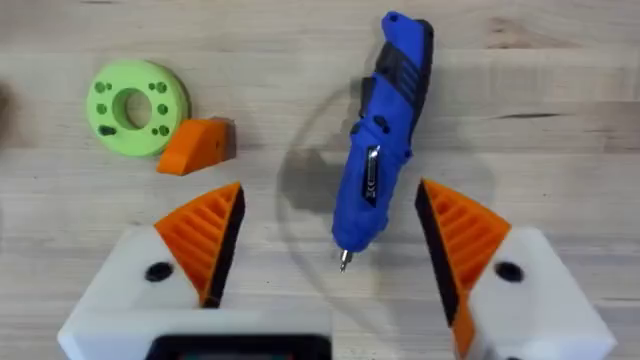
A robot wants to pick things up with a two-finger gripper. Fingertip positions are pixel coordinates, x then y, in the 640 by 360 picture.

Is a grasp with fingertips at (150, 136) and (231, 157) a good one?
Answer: Yes

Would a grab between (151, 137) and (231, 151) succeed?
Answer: Yes

